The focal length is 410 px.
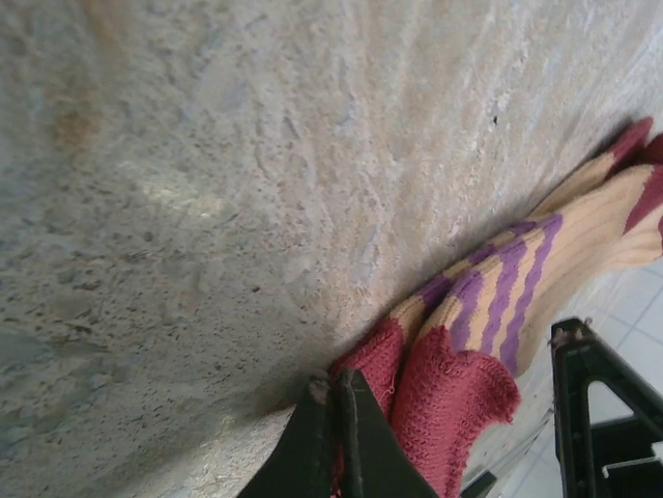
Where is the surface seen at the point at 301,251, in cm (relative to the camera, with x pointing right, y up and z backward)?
(-0.5, 0.0, -7.4)

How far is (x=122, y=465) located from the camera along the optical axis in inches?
2.77

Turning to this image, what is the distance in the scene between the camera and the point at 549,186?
14.1 cm

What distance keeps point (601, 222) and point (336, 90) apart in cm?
15.0

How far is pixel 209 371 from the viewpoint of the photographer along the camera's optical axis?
7.4cm

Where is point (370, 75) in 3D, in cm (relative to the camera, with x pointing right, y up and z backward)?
(0.6, 2.8, -6.5)

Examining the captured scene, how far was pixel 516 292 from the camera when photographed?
14.1 centimetres

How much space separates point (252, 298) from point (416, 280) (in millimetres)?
53

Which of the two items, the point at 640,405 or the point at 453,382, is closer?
the point at 453,382

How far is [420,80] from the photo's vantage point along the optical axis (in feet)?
0.241

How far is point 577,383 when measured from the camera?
0.146 m

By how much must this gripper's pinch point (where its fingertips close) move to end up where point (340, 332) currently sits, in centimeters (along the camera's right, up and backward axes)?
(0.1, 1.4, -0.1)

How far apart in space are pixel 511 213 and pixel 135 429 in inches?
4.65

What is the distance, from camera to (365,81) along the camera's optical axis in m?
0.065

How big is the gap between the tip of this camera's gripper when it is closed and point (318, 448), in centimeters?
3.1

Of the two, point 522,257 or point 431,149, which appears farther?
point 522,257

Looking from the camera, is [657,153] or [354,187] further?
[657,153]

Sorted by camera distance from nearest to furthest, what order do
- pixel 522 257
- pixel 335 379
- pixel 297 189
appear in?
pixel 297 189 → pixel 335 379 → pixel 522 257

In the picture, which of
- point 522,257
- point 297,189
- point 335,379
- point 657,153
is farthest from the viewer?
point 657,153

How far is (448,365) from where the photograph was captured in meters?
0.104

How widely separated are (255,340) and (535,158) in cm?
9.9

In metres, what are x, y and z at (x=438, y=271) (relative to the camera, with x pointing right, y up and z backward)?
(0.031, -0.006, -0.115)

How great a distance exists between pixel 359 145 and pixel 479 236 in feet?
0.216

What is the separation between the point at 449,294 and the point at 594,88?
0.271ft

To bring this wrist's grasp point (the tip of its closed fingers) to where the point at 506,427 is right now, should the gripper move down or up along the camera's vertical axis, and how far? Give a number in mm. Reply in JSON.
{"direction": "down", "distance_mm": 116}

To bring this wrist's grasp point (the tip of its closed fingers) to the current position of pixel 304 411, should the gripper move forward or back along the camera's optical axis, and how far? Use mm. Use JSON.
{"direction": "back", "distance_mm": 22}

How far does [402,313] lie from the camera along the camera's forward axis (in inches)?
4.10
